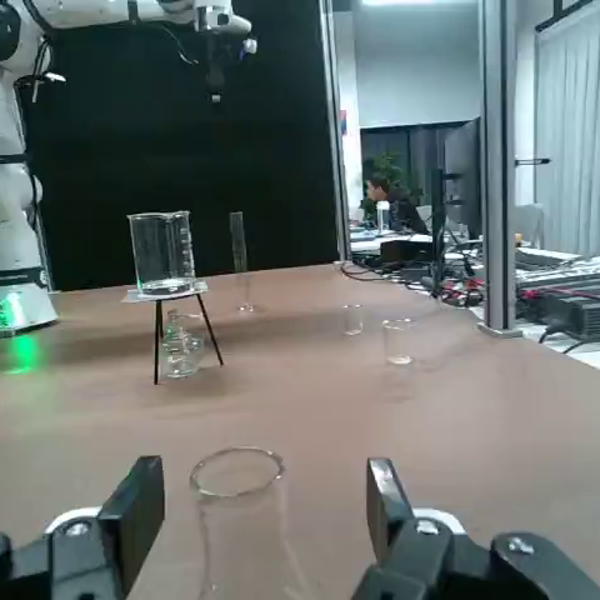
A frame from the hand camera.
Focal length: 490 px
Which half of the frame is the worse place to drop a tool that must not touch the cylinder seen at <160, 234>, left or right?
Left.
Which half of the picture would contain the part of the black stand seen at <160, 334>, right or left, after a flip that keeps the left and right edges where they are?
Left.
